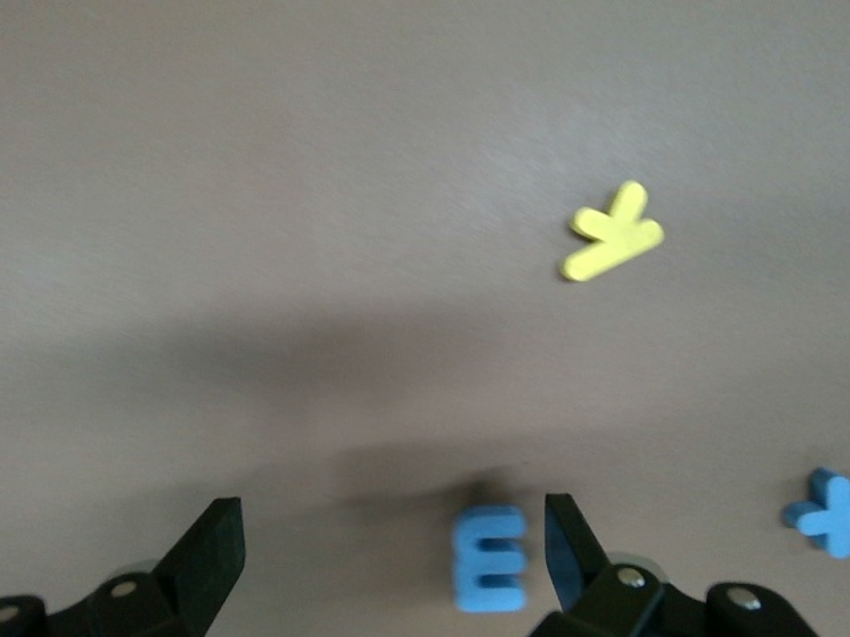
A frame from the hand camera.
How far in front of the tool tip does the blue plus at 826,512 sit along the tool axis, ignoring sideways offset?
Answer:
Approximately 0.010 m.
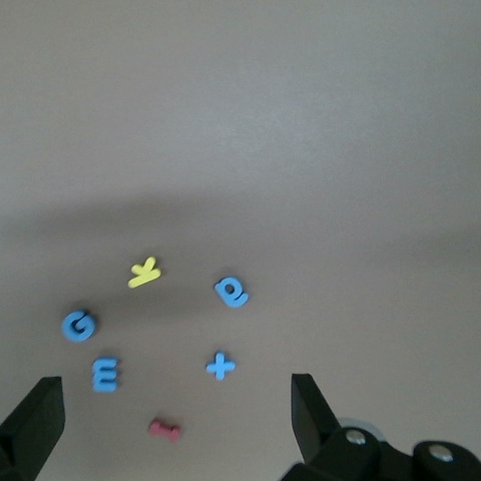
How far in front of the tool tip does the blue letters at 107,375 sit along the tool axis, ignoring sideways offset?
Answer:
Approximately 0.236 m.
